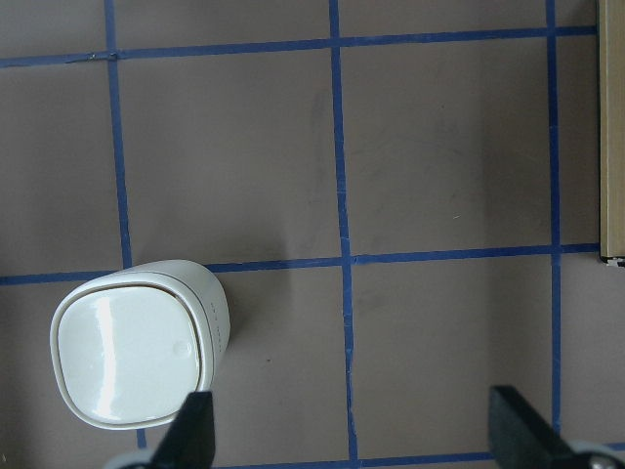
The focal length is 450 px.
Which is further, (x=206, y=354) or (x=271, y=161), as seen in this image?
(x=271, y=161)

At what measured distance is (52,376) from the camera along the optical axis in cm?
51.2

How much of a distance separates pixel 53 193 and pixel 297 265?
0.278 meters

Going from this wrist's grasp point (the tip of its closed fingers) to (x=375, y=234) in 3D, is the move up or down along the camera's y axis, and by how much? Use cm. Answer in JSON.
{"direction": "up", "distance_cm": 5.7}

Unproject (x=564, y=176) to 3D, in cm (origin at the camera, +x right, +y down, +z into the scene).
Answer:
(27.1, -6.1, 49.5)

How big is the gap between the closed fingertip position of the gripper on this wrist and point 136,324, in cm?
26.5

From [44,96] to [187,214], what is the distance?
19.7 cm

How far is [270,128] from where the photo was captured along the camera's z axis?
1.602 feet

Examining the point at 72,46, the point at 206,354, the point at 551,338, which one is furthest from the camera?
the point at 551,338

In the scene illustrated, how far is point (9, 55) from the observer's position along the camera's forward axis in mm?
478

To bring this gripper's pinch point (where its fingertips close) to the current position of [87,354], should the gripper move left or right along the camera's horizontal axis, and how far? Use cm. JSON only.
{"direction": "left", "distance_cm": 20.2}

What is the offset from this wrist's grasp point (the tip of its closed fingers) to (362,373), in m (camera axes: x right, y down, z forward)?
(0.040, 0.102, 0.353)

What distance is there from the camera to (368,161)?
493mm

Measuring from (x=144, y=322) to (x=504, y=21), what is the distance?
0.468m

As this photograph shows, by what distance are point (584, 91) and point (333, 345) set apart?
1.283 ft

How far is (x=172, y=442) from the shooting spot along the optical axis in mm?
114

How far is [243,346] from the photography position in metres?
0.508

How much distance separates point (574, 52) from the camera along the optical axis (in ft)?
1.588

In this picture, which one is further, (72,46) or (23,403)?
(23,403)

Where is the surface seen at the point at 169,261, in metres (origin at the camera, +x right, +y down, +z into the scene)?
(-0.157, 0.032, 0.476)

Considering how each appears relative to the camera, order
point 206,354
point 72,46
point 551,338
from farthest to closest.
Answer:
1. point 551,338
2. point 72,46
3. point 206,354

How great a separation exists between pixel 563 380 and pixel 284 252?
352mm

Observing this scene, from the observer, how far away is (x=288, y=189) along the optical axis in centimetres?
49.4

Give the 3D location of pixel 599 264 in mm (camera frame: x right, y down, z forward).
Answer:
(314, 37, 504)

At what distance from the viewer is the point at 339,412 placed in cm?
51.6

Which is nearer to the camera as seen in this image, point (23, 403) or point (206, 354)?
point (206, 354)

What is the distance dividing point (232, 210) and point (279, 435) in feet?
0.861
